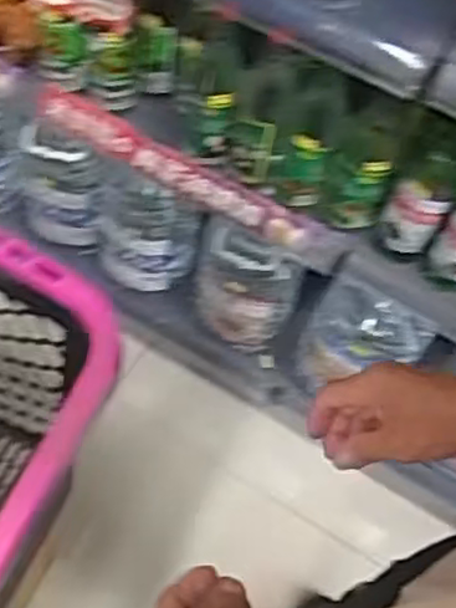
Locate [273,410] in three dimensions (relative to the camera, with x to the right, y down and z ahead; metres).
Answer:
(0.075, 0.178, 1.396)

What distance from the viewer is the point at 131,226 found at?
1.179 meters

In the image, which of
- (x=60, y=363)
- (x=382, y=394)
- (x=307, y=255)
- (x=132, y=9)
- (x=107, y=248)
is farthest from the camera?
(x=107, y=248)

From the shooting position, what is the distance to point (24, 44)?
1.083m

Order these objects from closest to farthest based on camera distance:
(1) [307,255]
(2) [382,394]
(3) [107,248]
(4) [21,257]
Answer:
(2) [382,394] → (4) [21,257] → (1) [307,255] → (3) [107,248]

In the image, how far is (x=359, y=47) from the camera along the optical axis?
2.504ft

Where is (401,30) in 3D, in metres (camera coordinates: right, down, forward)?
(0.156, -0.246, 0.748)

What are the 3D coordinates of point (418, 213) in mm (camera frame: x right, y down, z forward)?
(211, -102, 938)

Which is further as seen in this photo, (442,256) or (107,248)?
(107,248)

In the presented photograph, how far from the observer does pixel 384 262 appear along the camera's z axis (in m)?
1.029

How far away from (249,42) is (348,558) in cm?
84.8

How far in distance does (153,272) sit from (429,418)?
76.6 centimetres

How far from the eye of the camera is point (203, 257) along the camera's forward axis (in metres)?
1.185

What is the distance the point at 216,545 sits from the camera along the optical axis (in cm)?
133.4

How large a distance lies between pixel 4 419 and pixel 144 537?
0.359 meters

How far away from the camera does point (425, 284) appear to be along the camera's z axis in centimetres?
102.4

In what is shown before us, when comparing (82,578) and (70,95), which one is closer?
(70,95)

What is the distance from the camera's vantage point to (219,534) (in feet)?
4.389

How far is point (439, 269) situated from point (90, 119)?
490 mm

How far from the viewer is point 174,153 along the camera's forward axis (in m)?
1.047

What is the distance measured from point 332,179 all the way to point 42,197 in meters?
0.503

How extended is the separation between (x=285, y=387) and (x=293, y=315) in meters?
0.169

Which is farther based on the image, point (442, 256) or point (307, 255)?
point (307, 255)
